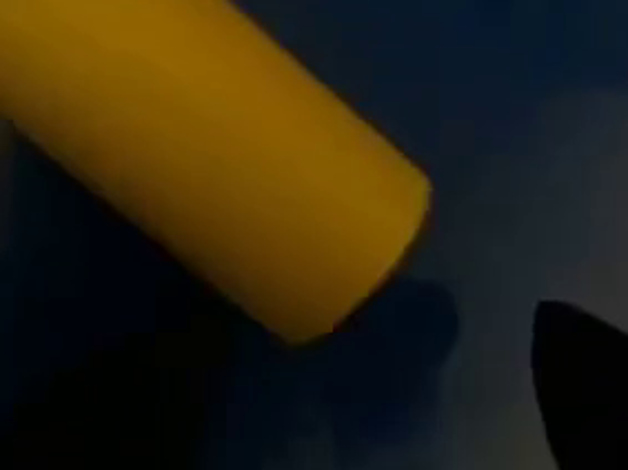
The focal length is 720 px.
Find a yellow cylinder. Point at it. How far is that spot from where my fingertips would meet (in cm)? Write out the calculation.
Where the fingertips would meet: at (372, 324), depth ~ 10.9 cm
Yellow cylinder: at (98, 43), depth ~ 8.0 cm
Forward = object depth - fingertip depth = 8.0 - 10.9 = -2.9 cm
Right of the fingertips ~ -3.3 cm
Down from the fingertips ~ -3.6 cm
Distance = sqrt(forward**2 + right**2 + down**2) = sqrt((-2.9)**2 + (-3.3)**2 + (-3.6)**2) = 5.7 cm
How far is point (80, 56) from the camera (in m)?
0.080
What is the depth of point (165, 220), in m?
0.088
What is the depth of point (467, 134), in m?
0.122
